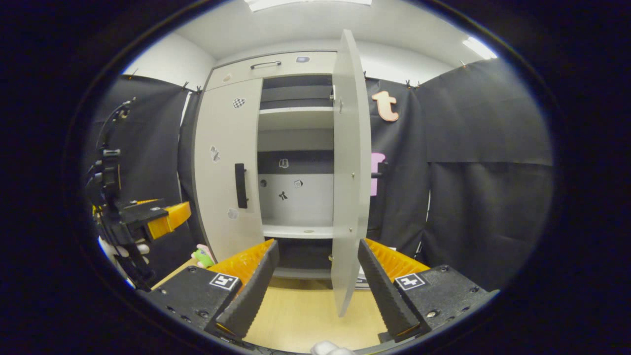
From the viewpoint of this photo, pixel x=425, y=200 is 99.3 centimetres away.
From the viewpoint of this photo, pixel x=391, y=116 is 95.0 centimetres away.
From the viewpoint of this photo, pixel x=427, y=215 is 100.7 centimetres away.
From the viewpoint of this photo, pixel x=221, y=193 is 44.8 centimetres away.
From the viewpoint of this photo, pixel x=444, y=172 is 83.0 centimetres away.
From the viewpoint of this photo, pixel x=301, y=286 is 57.9 centimetres away.
